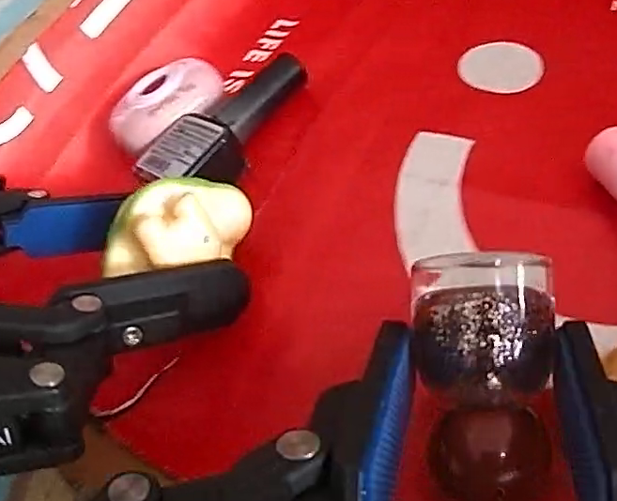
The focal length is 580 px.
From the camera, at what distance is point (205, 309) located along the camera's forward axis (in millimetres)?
147

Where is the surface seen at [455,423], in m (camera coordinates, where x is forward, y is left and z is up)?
(0.104, -0.026, -0.033)

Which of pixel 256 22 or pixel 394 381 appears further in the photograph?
pixel 256 22

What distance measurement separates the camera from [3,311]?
0.114 m

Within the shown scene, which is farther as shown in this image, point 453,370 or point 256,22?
point 256,22

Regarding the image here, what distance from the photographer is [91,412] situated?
15.9 cm

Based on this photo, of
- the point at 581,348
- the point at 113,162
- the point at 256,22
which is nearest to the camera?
the point at 581,348

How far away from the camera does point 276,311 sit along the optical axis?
173 millimetres

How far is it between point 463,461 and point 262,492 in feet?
0.143

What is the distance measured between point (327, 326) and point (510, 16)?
0.509ft

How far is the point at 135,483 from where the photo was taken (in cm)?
7.8

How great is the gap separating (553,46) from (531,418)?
0.160m

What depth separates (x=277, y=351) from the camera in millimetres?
166

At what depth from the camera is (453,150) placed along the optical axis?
0.606 ft

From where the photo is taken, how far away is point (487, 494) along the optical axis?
9.8 centimetres

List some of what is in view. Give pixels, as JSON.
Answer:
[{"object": "glitter-filled glass bottle", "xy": [485, 349]}]

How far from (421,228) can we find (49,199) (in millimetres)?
122

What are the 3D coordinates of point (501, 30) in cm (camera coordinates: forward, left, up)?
(21.7, -7.7, 9.2)
